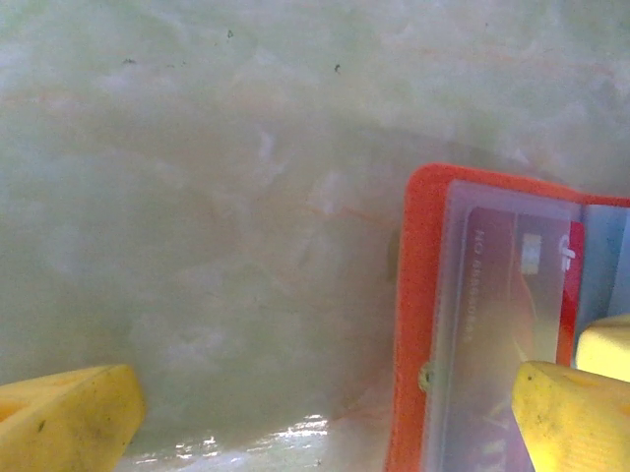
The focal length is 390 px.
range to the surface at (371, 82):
0.106 m
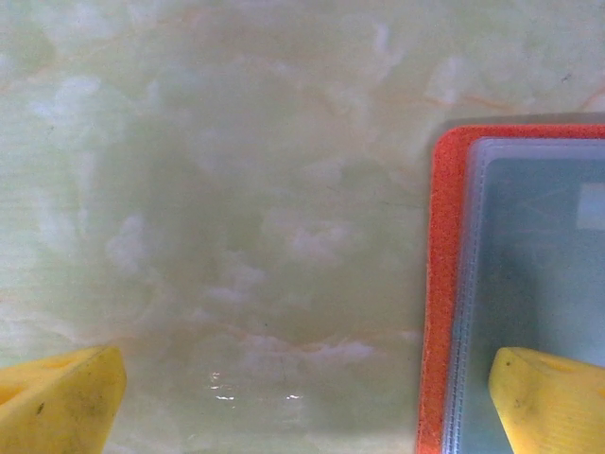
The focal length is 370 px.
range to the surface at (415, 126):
0.095 m
